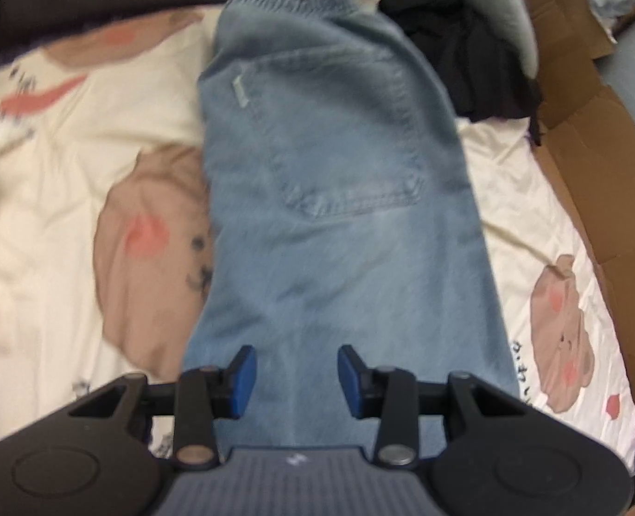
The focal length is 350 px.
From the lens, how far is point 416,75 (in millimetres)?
294

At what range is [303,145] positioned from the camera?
26.7cm

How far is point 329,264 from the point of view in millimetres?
253

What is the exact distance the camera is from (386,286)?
268 millimetres

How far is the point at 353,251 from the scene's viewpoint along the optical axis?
265 mm

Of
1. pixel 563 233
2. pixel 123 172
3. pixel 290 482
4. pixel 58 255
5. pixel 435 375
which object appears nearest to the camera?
pixel 290 482

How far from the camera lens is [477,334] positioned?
29.4 cm

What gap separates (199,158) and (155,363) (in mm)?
160

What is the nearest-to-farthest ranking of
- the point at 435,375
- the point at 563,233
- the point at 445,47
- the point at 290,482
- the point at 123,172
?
the point at 290,482 → the point at 123,172 → the point at 435,375 → the point at 445,47 → the point at 563,233

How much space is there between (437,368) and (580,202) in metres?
0.555

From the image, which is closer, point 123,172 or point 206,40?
point 123,172

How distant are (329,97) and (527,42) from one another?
0.377 metres

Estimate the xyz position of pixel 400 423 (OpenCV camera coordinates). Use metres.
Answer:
(0.019, 0.038, 0.070)

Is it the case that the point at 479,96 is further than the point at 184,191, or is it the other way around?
the point at 479,96

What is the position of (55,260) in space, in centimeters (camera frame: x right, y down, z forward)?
(-18.2, 0.0, 18.6)

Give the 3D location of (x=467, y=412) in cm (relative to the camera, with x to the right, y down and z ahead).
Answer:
(3.7, 3.7, 7.1)

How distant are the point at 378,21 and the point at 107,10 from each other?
31.7 centimetres

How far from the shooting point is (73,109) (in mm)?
222

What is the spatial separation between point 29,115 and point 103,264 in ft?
0.559

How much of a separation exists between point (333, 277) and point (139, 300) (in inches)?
5.48

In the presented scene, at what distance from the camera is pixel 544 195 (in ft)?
1.456

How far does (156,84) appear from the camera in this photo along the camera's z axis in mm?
264

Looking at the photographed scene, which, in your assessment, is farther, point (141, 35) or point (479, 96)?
point (479, 96)
